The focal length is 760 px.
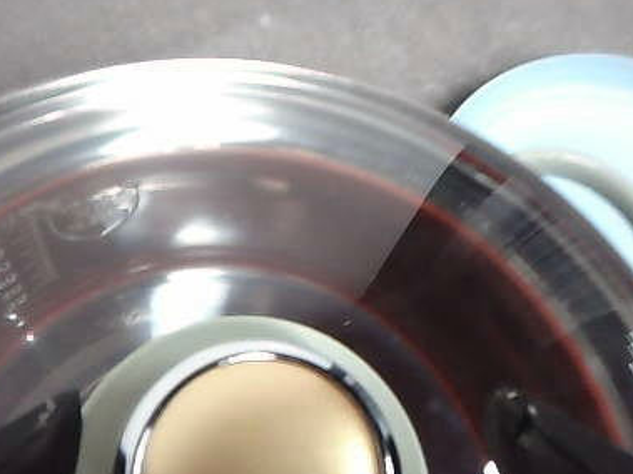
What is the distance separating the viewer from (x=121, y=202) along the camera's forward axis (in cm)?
22.4

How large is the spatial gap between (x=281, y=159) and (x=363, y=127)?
0.087ft

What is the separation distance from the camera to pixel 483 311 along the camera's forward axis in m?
0.23

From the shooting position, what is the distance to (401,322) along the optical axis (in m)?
0.25

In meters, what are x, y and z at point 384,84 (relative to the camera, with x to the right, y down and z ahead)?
(0.036, -0.080, 0.403)

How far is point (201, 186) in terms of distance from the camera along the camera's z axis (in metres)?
0.23

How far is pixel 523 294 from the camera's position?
0.22m

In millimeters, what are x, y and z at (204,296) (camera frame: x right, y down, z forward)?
(-38, 20, 255)

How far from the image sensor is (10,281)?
0.710ft

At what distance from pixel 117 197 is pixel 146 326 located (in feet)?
0.17

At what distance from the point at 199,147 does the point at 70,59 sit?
0.614ft

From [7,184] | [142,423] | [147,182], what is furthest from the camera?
[147,182]

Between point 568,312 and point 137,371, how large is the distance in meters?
0.13

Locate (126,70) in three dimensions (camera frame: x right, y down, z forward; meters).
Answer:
(-0.053, -0.047, 0.213)

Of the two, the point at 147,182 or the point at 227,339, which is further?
the point at 147,182

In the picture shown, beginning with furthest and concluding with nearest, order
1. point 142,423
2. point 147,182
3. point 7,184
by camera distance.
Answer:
point 147,182 > point 7,184 > point 142,423

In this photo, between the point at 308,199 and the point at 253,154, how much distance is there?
0.02 metres

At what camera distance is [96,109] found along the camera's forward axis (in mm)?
208

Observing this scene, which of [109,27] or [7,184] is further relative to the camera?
[109,27]

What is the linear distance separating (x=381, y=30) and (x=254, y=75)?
0.697ft

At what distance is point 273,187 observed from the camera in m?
0.23

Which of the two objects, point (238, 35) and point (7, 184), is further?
point (238, 35)

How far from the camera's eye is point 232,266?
254mm
